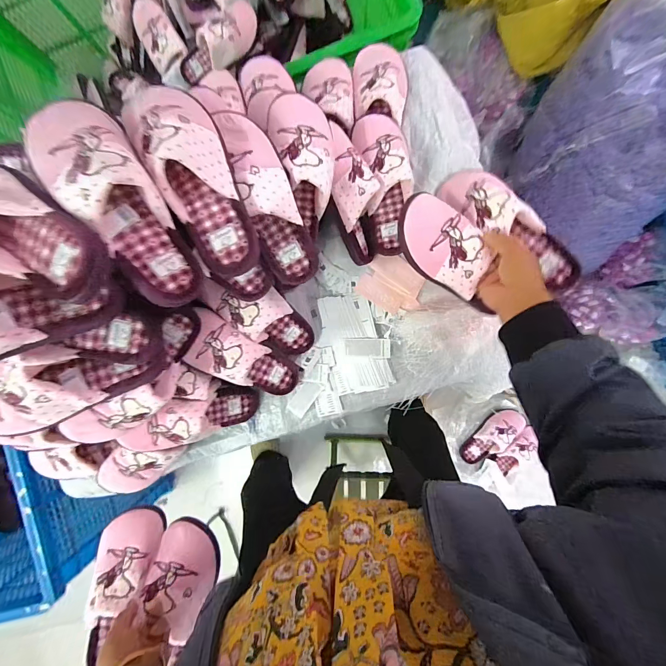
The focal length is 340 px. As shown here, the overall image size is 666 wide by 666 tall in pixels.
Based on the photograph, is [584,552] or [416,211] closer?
[584,552]

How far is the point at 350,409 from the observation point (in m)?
0.686

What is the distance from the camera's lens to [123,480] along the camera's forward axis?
624mm

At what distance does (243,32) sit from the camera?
2.706ft

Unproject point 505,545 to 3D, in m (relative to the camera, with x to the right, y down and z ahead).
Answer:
(0.106, 0.131, 0.211)

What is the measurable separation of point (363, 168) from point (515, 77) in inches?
29.07

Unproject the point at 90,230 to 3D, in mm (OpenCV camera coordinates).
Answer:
(-242, -102, 341)

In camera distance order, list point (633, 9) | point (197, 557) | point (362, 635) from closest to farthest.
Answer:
point (362, 635)
point (197, 557)
point (633, 9)

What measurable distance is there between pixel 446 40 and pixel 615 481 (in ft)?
3.875

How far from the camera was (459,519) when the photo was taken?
245mm

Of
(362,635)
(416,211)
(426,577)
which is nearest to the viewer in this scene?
(362,635)

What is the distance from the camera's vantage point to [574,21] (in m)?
0.824

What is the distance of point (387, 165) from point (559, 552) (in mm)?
569

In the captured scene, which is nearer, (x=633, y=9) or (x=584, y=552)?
(x=584, y=552)

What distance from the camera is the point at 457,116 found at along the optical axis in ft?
2.238

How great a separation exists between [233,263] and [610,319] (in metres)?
1.175

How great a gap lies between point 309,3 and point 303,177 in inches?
30.52

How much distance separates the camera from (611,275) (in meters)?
1.034

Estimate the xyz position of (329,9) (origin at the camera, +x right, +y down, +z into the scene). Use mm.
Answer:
(-10, -884, 935)

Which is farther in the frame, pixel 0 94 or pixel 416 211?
pixel 0 94

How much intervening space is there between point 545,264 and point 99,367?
25.67 inches

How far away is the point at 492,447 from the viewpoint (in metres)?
1.139

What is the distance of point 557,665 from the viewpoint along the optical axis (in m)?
0.131
